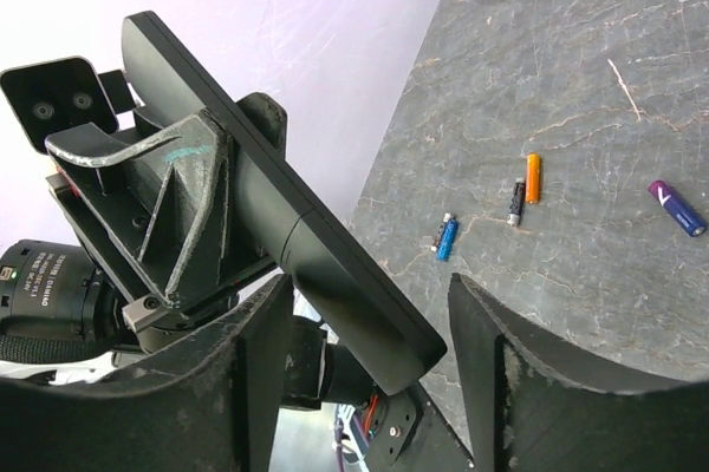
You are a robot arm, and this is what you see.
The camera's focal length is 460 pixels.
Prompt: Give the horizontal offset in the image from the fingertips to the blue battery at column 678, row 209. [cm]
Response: Right by 18.6cm.

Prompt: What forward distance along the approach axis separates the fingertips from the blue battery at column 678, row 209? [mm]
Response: 100mm.

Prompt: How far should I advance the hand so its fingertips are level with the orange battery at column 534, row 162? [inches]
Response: 8.3in.

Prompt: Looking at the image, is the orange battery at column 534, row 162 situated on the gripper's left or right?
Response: Right.

